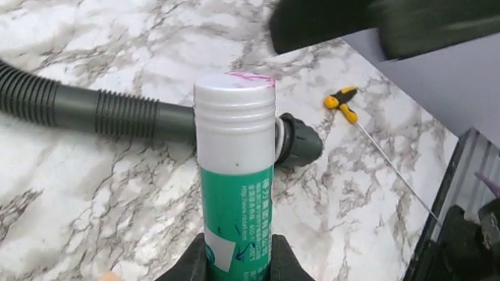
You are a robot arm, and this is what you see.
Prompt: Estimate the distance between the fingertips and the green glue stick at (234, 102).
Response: 71 millimeters

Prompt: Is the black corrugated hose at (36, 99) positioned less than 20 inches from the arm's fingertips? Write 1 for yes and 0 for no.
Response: 1

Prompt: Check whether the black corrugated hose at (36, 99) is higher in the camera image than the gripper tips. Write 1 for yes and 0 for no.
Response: 1

